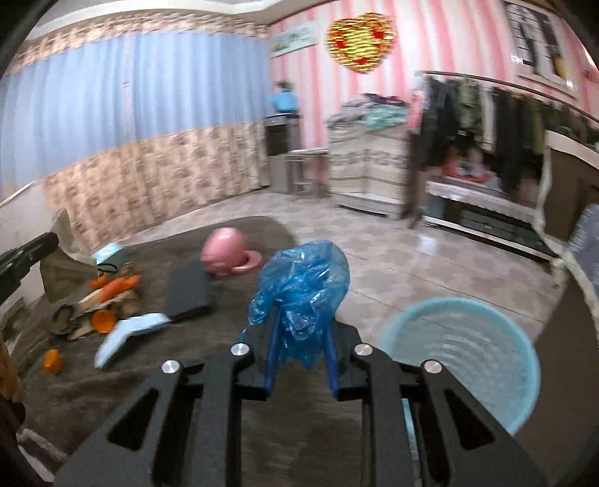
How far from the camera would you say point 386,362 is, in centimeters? 7 cm.
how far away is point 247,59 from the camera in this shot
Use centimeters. 228 cm.
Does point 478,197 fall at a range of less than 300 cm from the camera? Yes.
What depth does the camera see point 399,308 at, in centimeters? 99 cm.
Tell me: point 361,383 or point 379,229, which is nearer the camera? Point 361,383.
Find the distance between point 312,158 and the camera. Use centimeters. 261 cm.
